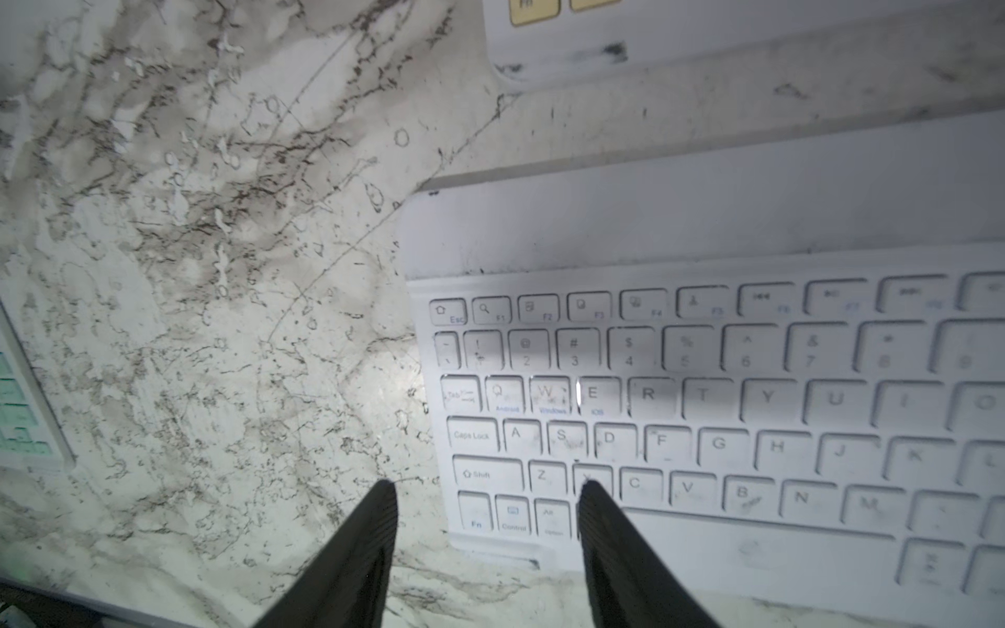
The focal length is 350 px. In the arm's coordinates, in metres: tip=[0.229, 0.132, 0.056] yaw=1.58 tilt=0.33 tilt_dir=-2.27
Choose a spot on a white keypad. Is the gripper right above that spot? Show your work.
White keypad: at (707, 407)
Going straight down, the gripper lands at: (521, 412)
Offset right in the picture ≈ 0.064 m
Offset up in the picture ≈ 0.011 m
Picture right, in the arm's axes = (cos(yaw), sin(yaw)) = (cos(1.58), sin(1.58)) = (-0.009, 1.000)
Picture up, in the arm's axes = (-sin(yaw), cos(yaw)) = (-1.000, -0.009)
Move = offset right × picture right + offset up × picture up = 0.064 × (-0.009, 1.000) + 0.011 × (-1.000, -0.009) = (-0.012, 0.064) m
New position = tip + move = (0.229, 0.132) + (-0.012, 0.064) = (0.217, 0.196) m
Distance to move = √((-0.012)² + 0.064²) = 0.065 m
Lined up (within 0.02 m)? 0.065 ≥ 0.02, so no
